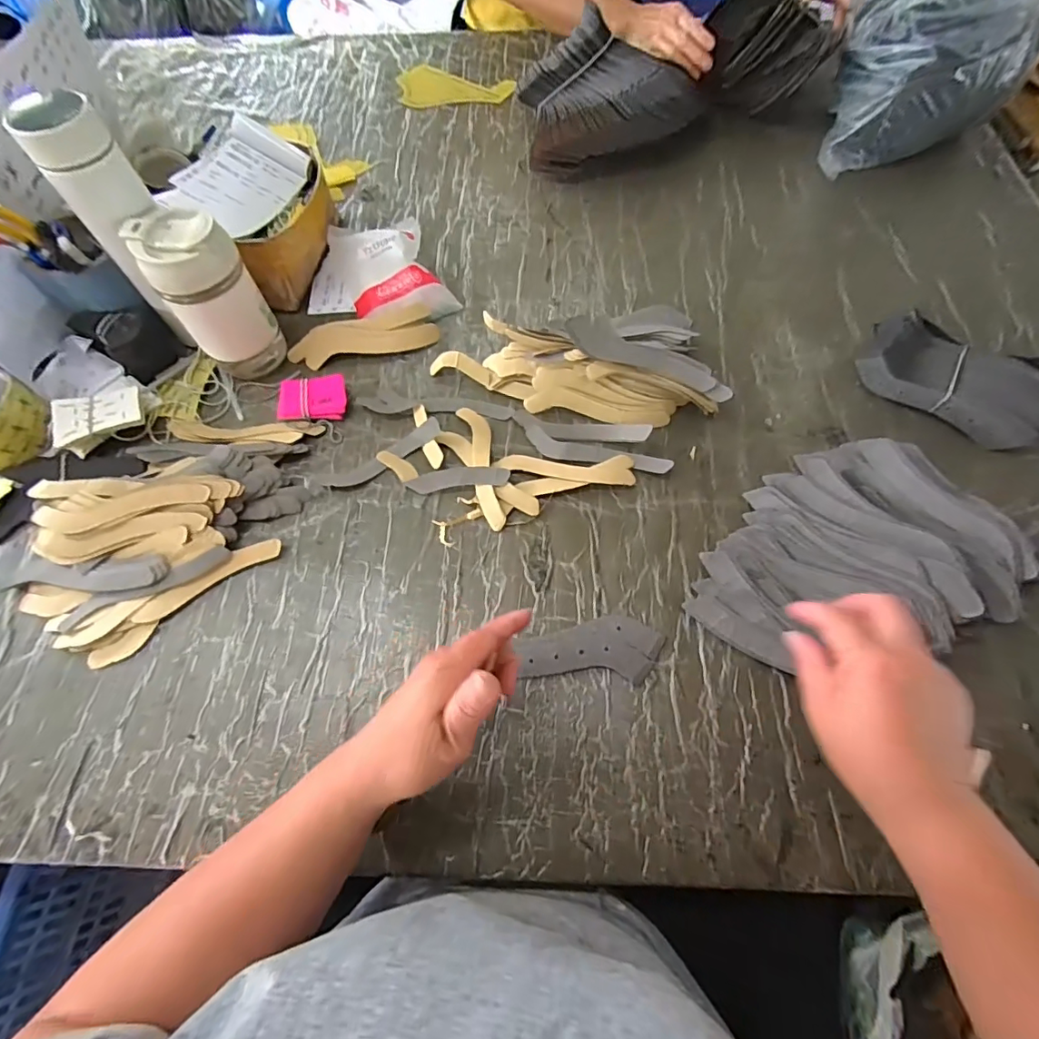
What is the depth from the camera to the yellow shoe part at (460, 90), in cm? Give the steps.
Opposite edges: (398, 87), (516, 87)
Actual size across the line of sight ≈ 19.0 cm
Size in pixels = 516 − 398 = 118 px
Focal length ≈ 500 px
Distance = focal length × actual size / size in pixels = 500 × 19.0 / 118 = 80.5 cm
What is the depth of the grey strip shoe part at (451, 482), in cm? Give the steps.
Opposite edges: (405, 484), (509, 472)
Actual size across the line of sight ≈ 10.3 cm
Size in pixels = √((509 − 405)² + (484 − 472)²) = 105 px
Distance = focal length × actual size / size in pixels = 500 × 10.3 / 105 = 49.0 cm
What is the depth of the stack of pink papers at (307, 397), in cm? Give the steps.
Opposite edges: (278, 397), (347, 397)
Actual size across the line of sight ≈ 7.5 cm
Size in pixels = 347 − 278 = 69 px
Distance = focal length × actual size / size in pixels = 500 × 7.5 / 69 = 54.3 cm
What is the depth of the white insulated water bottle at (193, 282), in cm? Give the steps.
Opposite edges: (151, 211), (271, 371)
Actual size across the line of sight ≈ 20.5 cm
Size in pixels = √((271 − 151)² + (371 − 211)²) = 200 px
Distance = focal length × actual size / size in pixels = 500 × 20.5 / 200 = 51.2 cm
